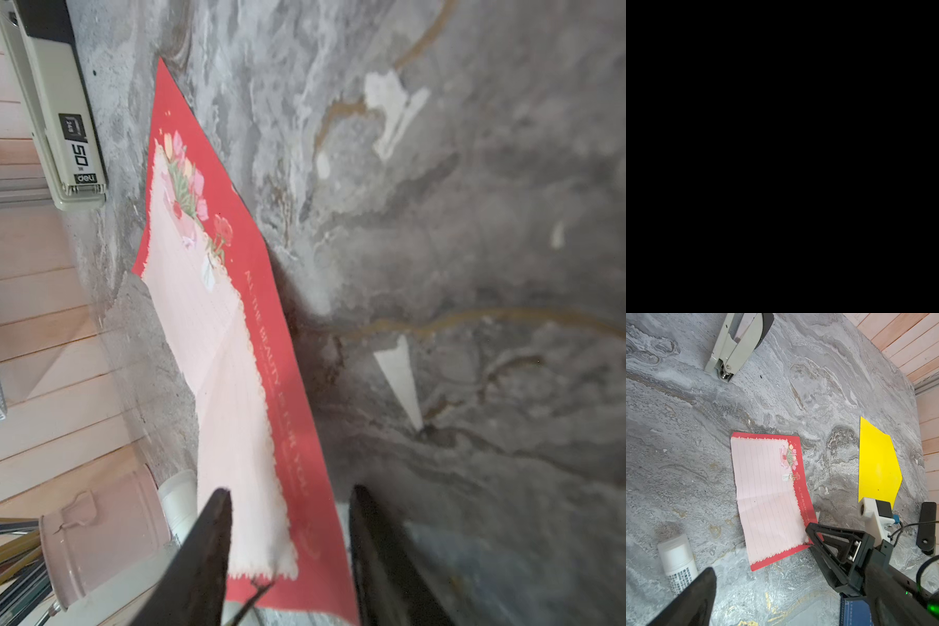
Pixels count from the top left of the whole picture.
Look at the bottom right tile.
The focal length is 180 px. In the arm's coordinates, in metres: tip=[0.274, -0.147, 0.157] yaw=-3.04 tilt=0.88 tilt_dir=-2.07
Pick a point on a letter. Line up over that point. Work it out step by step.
Letter: pixel (767, 497)
Where the gripper would land: (719, 544)
Offset right in the picture ≈ 0.061 m
Offset up in the picture ≈ 0.056 m
Picture right, in the arm's axes = (cos(yaw), sin(yaw)) = (cos(-3.04), sin(-3.04)) = (-0.995, -0.101)
Picture up, in the arm's axes = (-sin(yaw), cos(yaw)) = (0.101, -0.995)
Move = offset right × picture right + offset up × picture up = 0.061 × (-0.995, -0.101) + 0.056 × (0.101, -0.995) = (-0.055, -0.062) m
Target = tip + move = (0.274, -0.147) + (-0.055, -0.062) = (0.219, -0.209) m
Distance to move = √((-0.055)² + (-0.062)²) = 0.083 m
Lined up already (within 0.02 m)? 0.083 ≥ 0.02, so no
